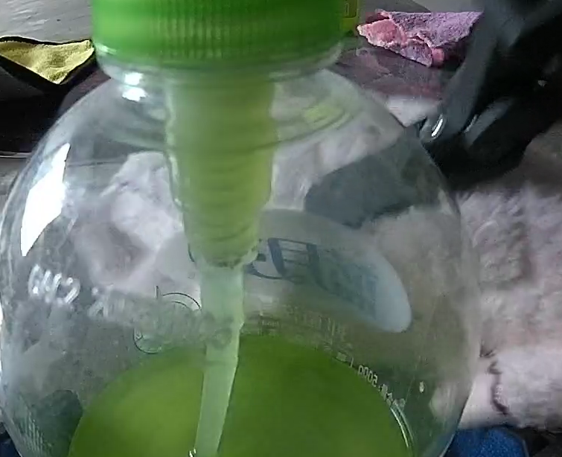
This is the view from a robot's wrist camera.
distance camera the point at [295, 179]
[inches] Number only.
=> 3.3
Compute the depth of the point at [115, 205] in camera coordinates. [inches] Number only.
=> 3.2
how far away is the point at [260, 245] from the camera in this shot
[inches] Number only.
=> 3.2
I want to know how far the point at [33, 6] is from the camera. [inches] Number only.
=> 27.8
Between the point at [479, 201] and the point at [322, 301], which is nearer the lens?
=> point at [322, 301]
